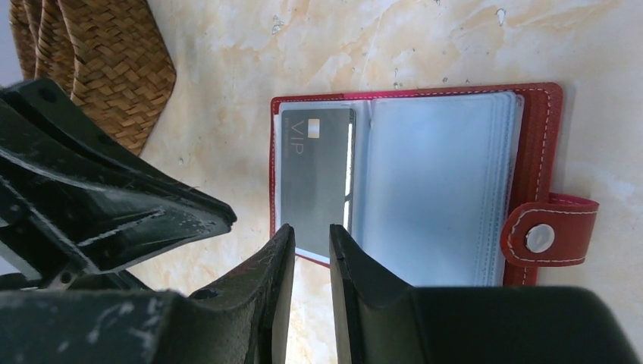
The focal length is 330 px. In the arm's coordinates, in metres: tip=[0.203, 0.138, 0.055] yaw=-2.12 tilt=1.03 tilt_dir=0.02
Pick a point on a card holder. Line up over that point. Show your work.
Card holder: pixel (550, 220)
Going straight down, the gripper lands at: (359, 219)
Error right in the picture ≈ 0.086 m
Error up in the picture ≈ 0.011 m
Picture right, in the arm's axes = (cos(yaw), sin(yaw)) = (cos(-2.12), sin(-2.12)) = (-0.522, -0.853)
Picture up, in the arm's axes = (-sin(yaw), cos(yaw)) = (0.853, -0.522)
Move = error right · picture right + error up · picture up = 0.086 · (-0.522, -0.853) + 0.011 · (0.853, -0.522) = (-0.036, -0.079) m
Goal = tip + move = (0.203, 0.138) + (-0.036, -0.079) = (0.167, 0.059) m
Distance to move = √((-0.036)² + (-0.079)²) = 0.087 m
Already lined up (within 0.02 m)? 0.087 ≥ 0.02, so no
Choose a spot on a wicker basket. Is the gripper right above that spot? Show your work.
Wicker basket: pixel (90, 45)
Going straight down, the gripper lands at: (359, 219)
Error right in the picture ≈ -0.218 m
Error up in the picture ≈ 0.124 m
Picture right, in the arm's axes = (cos(yaw), sin(yaw)) = (cos(-2.12), sin(-2.12)) = (-0.522, -0.853)
Picture up, in the arm's axes = (-sin(yaw), cos(yaw)) = (0.853, -0.522)
Move = error right · picture right + error up · picture up = -0.218 · (-0.522, -0.853) + 0.124 · (0.853, -0.522) = (0.220, 0.121) m
Goal = tip + move = (0.203, 0.138) + (0.220, 0.121) = (0.423, 0.259) m
Distance to move = √(0.220² + 0.121²) = 0.251 m
Lined up (within 0.02 m)? 0.251 ≥ 0.02, so no
